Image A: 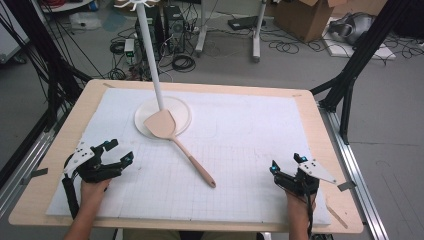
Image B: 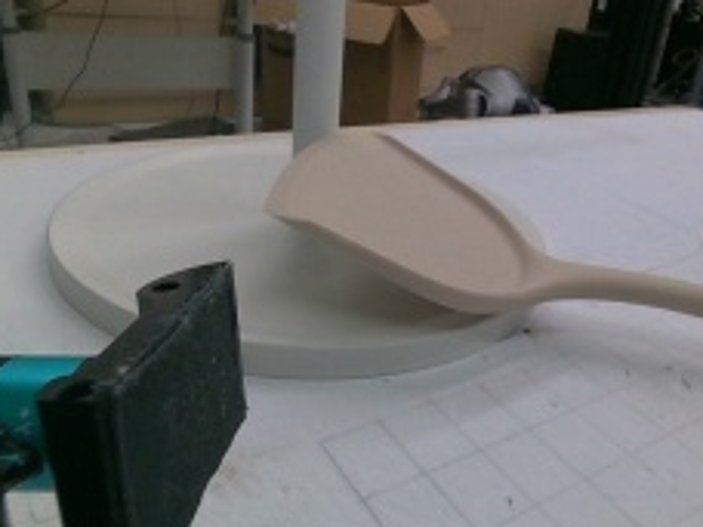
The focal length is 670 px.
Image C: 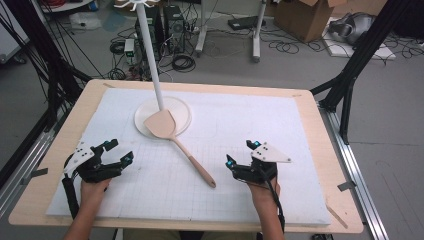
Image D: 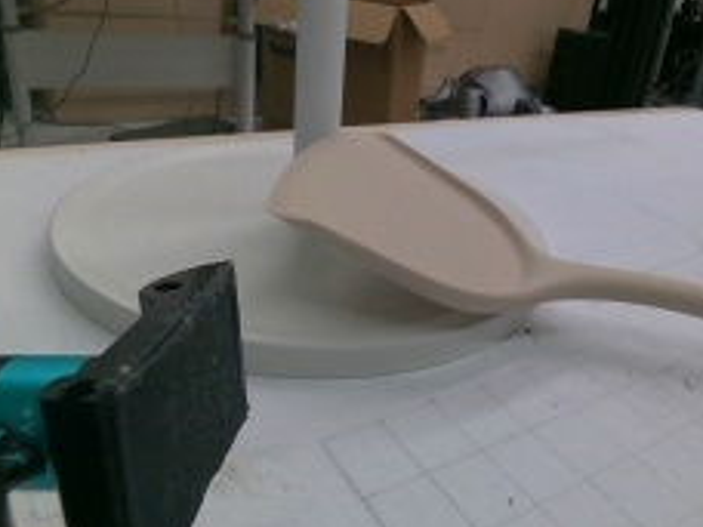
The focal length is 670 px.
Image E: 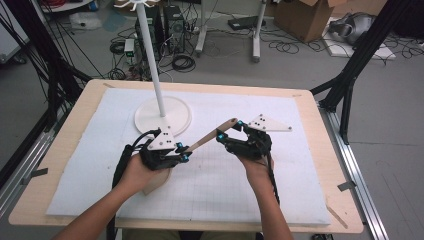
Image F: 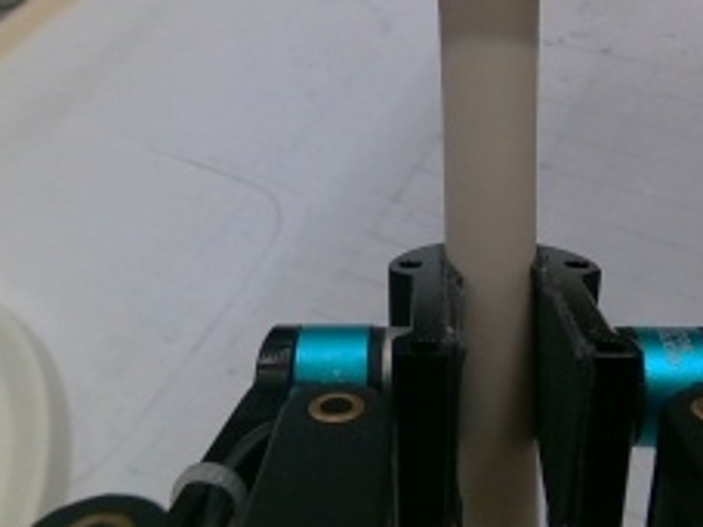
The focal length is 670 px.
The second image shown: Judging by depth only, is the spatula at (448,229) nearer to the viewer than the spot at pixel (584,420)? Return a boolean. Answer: False
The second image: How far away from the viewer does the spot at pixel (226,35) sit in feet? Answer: Its depth is about 7 feet.
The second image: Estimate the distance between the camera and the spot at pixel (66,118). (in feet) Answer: The spot at pixel (66,118) sits about 8 feet away.
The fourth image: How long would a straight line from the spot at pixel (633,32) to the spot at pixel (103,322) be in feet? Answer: About 5 feet.
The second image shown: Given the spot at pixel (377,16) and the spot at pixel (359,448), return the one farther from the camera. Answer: The spot at pixel (377,16), it's more distant.
